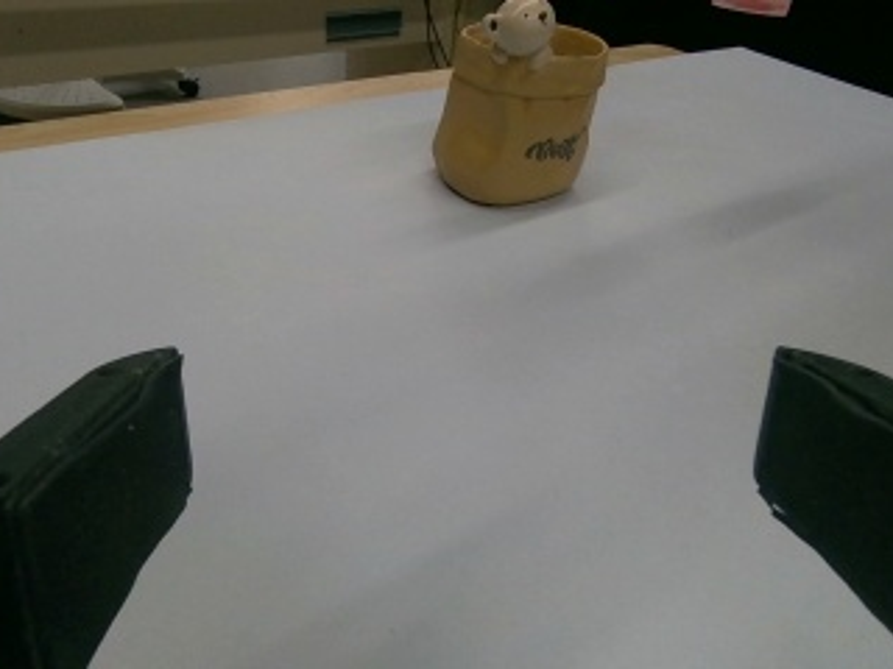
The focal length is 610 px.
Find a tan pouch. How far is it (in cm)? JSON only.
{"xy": [514, 129], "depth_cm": 29.9}
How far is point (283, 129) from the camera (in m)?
0.389
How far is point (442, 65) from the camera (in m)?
1.648
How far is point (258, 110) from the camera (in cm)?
46.1
